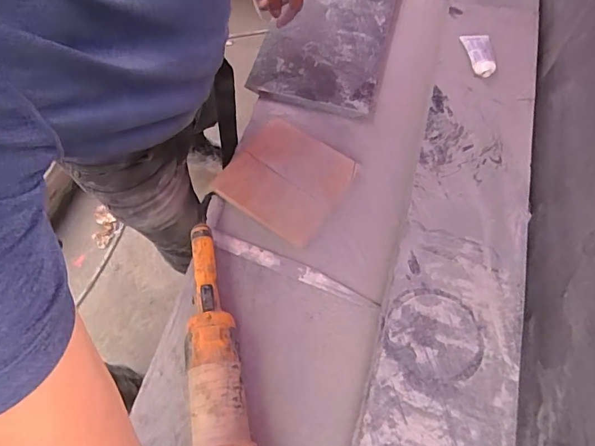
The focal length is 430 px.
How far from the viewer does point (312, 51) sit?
0.803 metres

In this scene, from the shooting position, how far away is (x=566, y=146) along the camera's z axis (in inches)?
22.60

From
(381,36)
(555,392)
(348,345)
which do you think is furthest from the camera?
(381,36)

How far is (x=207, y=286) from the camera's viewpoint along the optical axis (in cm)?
55.3

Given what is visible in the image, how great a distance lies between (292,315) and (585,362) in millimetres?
327

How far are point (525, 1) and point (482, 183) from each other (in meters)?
0.424

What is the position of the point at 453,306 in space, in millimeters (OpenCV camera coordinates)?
(181, 97, 517)

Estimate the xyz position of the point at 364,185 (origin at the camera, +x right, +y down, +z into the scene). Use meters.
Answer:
(0.104, -0.059, 0.684)

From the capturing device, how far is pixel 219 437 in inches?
18.11

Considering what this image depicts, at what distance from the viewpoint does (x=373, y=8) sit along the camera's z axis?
2.806 ft

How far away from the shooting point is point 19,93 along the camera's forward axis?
0.149m

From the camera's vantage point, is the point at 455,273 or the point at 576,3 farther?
the point at 576,3

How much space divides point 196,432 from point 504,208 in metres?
0.464

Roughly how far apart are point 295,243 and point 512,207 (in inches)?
11.47

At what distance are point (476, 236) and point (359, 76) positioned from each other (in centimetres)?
37.7

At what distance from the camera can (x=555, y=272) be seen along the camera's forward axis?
0.521m

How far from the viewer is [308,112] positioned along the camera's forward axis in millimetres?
747

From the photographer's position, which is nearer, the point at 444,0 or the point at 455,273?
the point at 455,273

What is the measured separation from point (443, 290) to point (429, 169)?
17.5 centimetres

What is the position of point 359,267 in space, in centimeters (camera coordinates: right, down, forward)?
(8.7, 6.2, 61.6)

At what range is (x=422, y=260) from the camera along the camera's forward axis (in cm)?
54.3

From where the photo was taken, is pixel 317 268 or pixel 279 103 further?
pixel 279 103

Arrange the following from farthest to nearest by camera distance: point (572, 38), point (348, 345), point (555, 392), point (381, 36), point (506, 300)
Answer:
point (381, 36), point (572, 38), point (348, 345), point (506, 300), point (555, 392)
